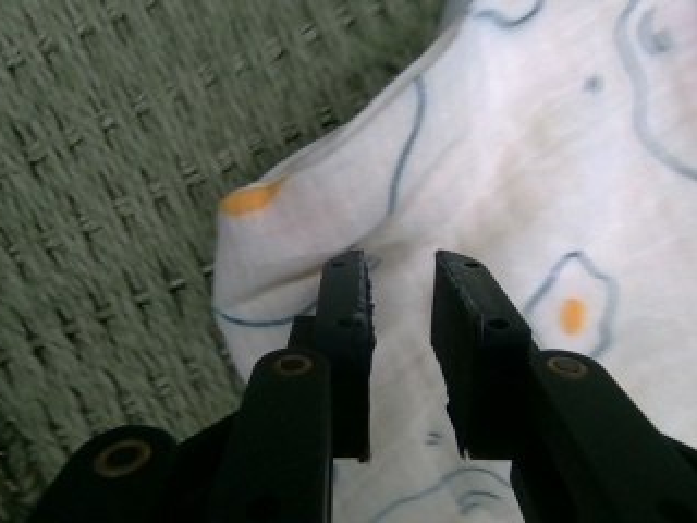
depth of the patterned white cloth at (573, 186) (centimetres) = 11.7
depth of pixel (212, 417) (centimetres) = 13.6
depth of pixel (205, 391) (centimetres) = 13.6
depth of pixel (277, 321) (centimetres) = 11.1
depth of pixel (340, 415) (centimetres) = 7.5
depth of pixel (345, 258) (centimetres) = 10.8
estimated depth of pixel (35, 86) (centimetres) = 13.4
lens-to-pixel (343, 197) distance (centimetres) = 10.5
